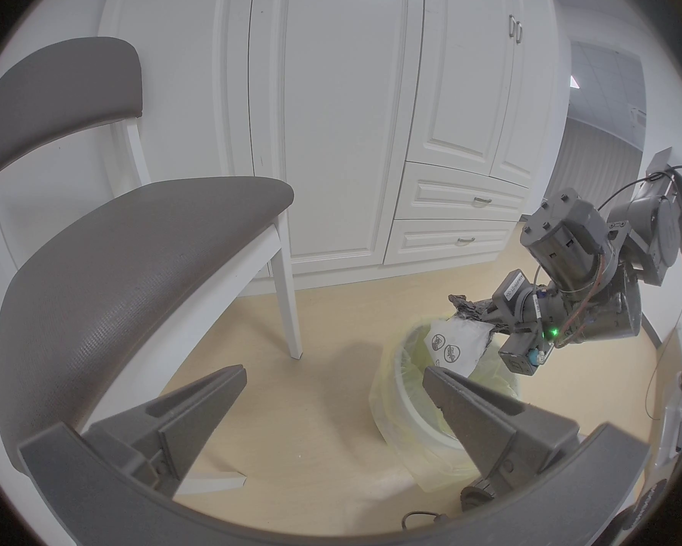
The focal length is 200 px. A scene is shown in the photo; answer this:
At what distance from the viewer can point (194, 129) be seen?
30.3cm

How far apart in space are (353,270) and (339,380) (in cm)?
38.0

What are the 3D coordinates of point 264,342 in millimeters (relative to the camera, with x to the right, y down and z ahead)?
(-219, 199, 528)

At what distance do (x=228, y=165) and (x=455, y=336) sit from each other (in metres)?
0.551

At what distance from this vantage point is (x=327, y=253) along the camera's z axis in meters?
0.632

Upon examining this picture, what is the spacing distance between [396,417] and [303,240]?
1.603ft

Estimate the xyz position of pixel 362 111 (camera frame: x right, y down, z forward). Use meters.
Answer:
(0.054, -0.381, 0.388)

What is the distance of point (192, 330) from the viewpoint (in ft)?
0.450

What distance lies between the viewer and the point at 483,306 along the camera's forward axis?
24.9cm

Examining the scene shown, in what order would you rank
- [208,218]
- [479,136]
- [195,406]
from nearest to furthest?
[195,406] < [208,218] < [479,136]

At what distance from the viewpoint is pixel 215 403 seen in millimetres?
62

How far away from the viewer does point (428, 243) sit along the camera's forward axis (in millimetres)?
727

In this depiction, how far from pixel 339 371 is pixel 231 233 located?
452 mm

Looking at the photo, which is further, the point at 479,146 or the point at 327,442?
the point at 479,146

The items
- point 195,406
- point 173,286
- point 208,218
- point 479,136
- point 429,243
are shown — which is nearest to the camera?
point 195,406

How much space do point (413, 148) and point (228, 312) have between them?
752 mm

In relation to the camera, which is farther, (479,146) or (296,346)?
(479,146)

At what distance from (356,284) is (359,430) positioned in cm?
49.5

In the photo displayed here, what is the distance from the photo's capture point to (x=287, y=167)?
0.431m

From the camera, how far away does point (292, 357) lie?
50.0 centimetres

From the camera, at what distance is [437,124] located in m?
0.445

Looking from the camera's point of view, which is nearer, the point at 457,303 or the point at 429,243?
the point at 457,303

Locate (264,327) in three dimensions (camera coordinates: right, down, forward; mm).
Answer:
(-233, 166, 568)
